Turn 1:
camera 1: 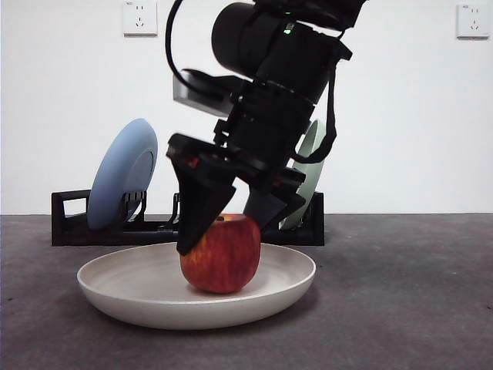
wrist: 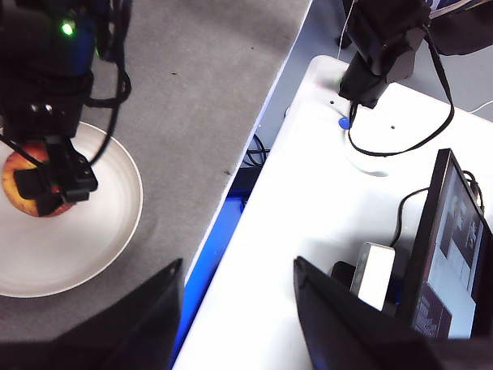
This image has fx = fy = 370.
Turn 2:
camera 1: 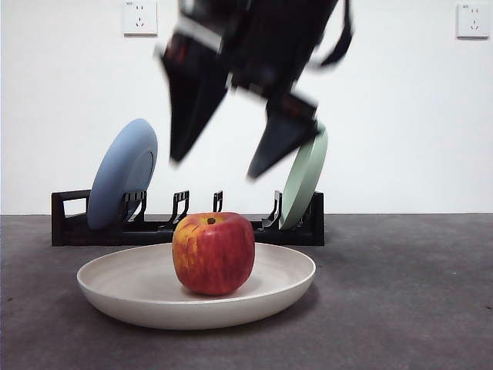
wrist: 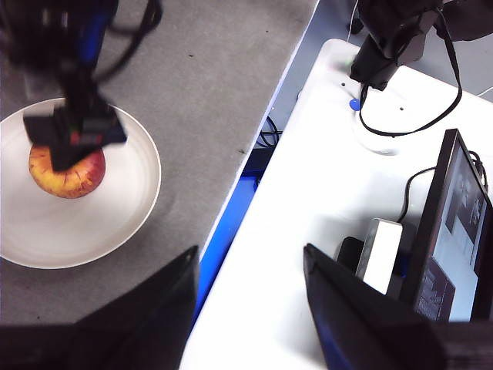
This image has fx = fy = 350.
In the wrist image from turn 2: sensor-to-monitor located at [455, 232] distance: 339 mm
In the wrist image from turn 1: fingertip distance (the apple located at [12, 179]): 310 mm
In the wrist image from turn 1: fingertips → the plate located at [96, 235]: 308 mm
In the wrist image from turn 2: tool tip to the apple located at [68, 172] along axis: 218 mm
